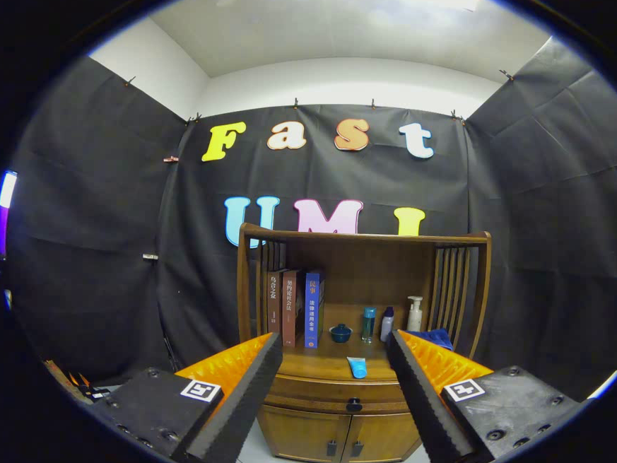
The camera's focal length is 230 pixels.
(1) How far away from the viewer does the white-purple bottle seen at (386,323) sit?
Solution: Roughly 63.8 centimeters.
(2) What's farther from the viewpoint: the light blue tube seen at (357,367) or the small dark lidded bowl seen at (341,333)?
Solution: The small dark lidded bowl is more distant.
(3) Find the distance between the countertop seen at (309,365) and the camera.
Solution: I'd say 49.4 centimeters.
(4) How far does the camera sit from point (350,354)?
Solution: Maybe 55.8 centimeters.
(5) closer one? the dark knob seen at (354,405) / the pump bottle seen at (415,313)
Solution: The dark knob, I think.
